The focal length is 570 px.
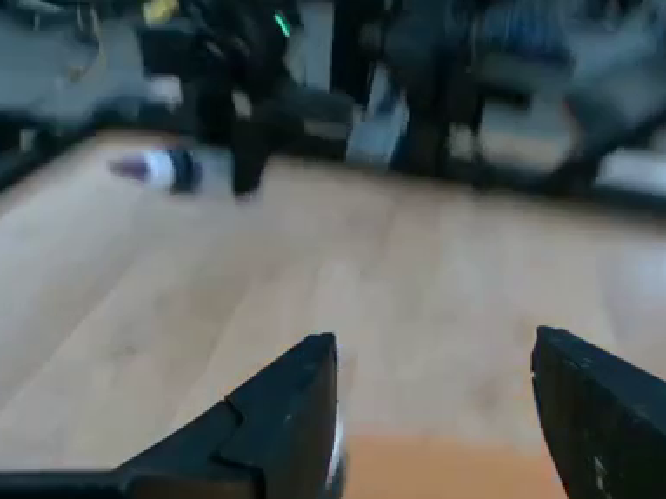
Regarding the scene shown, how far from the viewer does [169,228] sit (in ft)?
1.64

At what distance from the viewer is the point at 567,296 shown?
45.3cm

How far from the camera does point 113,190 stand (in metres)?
0.55

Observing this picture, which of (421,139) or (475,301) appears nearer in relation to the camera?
(475,301)

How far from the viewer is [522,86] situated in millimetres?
768

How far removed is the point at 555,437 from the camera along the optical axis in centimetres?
9.2

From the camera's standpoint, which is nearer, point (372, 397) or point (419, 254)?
point (372, 397)

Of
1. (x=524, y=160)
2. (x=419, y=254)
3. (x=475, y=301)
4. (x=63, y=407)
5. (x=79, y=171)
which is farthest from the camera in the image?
(x=524, y=160)

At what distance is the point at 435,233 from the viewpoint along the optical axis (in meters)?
0.52

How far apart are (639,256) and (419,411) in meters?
0.30

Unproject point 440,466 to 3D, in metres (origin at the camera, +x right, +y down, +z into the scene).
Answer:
(0.048, 0.096, 0.246)

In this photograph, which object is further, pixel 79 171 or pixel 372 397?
pixel 79 171

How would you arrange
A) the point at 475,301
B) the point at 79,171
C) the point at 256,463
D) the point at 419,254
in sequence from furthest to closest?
the point at 79,171 > the point at 419,254 > the point at 475,301 > the point at 256,463

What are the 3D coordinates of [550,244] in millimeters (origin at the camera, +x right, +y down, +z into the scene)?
(207, -5, 520)

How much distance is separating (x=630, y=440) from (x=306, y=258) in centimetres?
41.1

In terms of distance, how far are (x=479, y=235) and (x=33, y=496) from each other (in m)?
0.52

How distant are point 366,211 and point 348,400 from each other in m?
0.24

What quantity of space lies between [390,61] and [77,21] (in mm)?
4237

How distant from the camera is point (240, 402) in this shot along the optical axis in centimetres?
7.6

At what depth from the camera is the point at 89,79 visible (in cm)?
323.0

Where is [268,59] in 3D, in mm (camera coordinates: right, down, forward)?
(-41, -124, 372)

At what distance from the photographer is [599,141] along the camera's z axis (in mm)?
557

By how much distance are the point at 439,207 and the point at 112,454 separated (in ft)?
1.22
